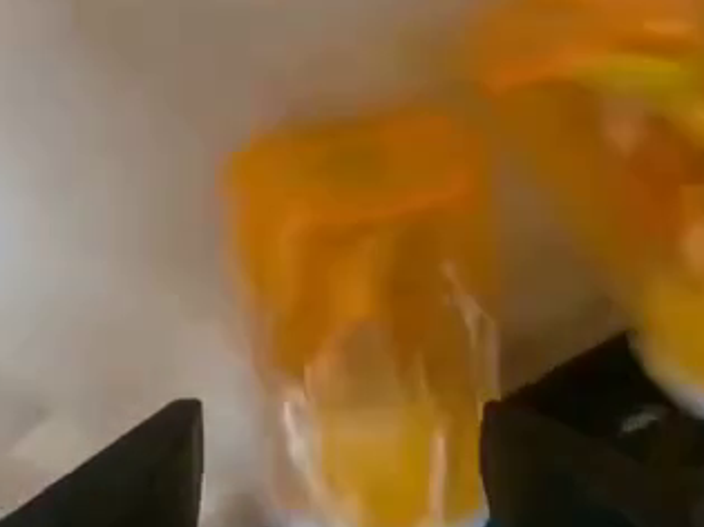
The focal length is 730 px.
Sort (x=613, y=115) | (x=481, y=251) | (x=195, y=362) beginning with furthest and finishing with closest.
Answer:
(x=195, y=362)
(x=481, y=251)
(x=613, y=115)

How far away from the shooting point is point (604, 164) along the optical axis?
4.12 inches

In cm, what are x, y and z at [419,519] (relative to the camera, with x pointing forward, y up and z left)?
(11.6, -4.1, -1.1)

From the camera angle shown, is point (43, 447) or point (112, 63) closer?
point (112, 63)

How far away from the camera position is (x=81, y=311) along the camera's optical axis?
14.6cm

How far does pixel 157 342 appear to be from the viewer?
0.151 metres

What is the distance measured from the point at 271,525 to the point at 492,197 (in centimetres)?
10.9

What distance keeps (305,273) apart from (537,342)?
0.180ft

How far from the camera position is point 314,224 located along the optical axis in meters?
0.111

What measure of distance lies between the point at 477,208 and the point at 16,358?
104mm

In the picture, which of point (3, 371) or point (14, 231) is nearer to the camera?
point (14, 231)

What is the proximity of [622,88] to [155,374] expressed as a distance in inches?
4.26

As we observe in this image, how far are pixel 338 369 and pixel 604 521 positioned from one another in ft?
0.152

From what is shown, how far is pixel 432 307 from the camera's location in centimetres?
11.6

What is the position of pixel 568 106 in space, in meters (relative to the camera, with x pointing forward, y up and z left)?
(0.105, 0.022, -0.030)

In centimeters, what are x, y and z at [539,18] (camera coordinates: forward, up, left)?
(10.5, 3.4, -2.6)

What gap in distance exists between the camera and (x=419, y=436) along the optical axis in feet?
0.375

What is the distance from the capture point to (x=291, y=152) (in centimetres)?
11.9

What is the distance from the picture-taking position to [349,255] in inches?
4.36

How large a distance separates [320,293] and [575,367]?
0.196 feet

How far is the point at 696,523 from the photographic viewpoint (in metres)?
0.067

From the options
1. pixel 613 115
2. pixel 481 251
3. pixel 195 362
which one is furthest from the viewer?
pixel 195 362

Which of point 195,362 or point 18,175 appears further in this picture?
point 195,362
